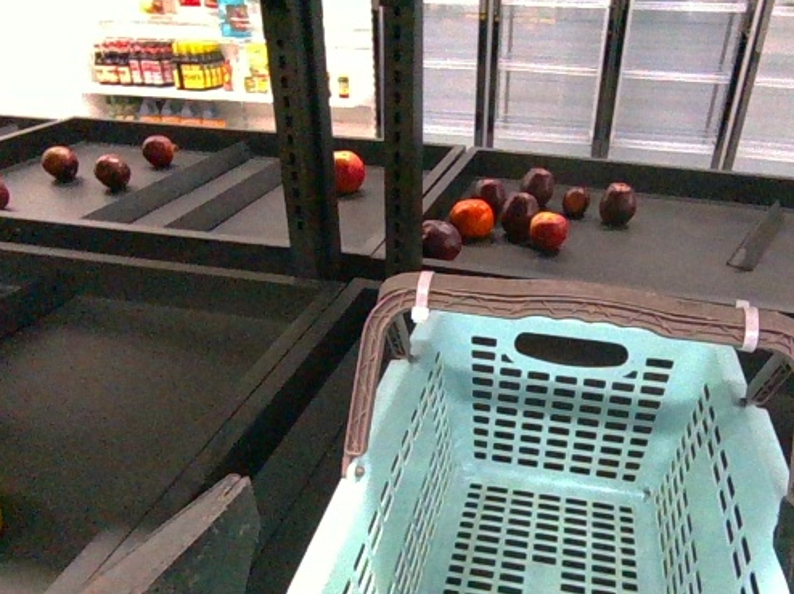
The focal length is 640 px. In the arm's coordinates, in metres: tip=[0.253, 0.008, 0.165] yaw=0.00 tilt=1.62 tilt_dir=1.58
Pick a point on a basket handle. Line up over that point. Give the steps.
Basket handle: at (507, 297)
Spot straight below the gripper: below the picture
Offset right in the picture ≈ 0.026 m
Offset up in the picture ≈ 0.288 m
Picture right, in the arm's axes = (cos(yaw), sin(yaw)) = (cos(0.00), sin(0.00)) = (1.000, 0.000)
Picture up, in the arm's axes = (-sin(yaw), cos(yaw)) = (0.000, 1.000)
Move = offset right × picture right + offset up × picture up = 0.026 × (1.000, 0.000) + 0.288 × (0.000, 1.000) = (0.026, 0.288) m
New position = tip + move = (0.253, 0.008) + (0.026, 0.288) = (0.279, 0.296) m
Length of the move = √(0.026² + 0.288²) = 0.289 m
Lined up to begin with (within 0.02 m)? 0.289 ≥ 0.02, so no
